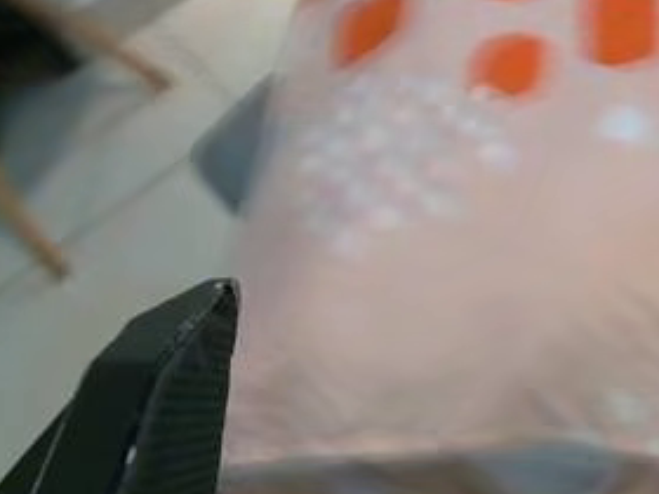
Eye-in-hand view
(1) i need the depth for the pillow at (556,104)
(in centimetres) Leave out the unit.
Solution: 49.3
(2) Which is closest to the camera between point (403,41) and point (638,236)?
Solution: point (638,236)
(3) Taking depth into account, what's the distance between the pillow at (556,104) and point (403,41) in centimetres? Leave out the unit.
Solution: 11.9
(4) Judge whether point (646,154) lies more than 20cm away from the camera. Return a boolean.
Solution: True
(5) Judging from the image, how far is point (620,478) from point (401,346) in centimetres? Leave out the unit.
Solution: 11.9
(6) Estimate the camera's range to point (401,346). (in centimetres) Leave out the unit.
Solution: 46.9
